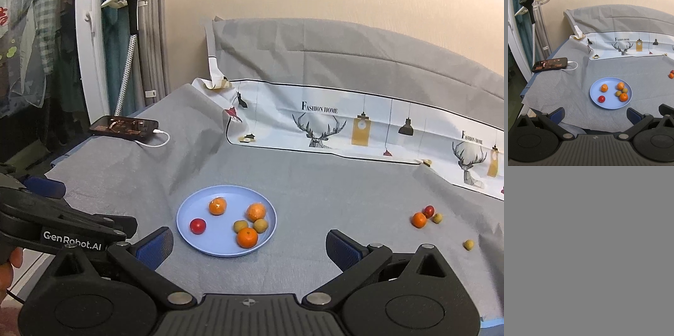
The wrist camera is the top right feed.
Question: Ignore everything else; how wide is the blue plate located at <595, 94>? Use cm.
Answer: Around 20.2 cm

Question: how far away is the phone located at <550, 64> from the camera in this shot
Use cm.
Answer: Around 37.4 cm

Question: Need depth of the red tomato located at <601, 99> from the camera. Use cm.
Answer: Around 41.3 cm

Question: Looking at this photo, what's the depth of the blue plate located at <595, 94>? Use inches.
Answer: Around 17.8 in

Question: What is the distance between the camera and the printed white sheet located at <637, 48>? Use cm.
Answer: Around 75.4 cm

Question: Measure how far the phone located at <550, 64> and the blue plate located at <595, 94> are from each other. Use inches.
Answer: Around 9.8 in

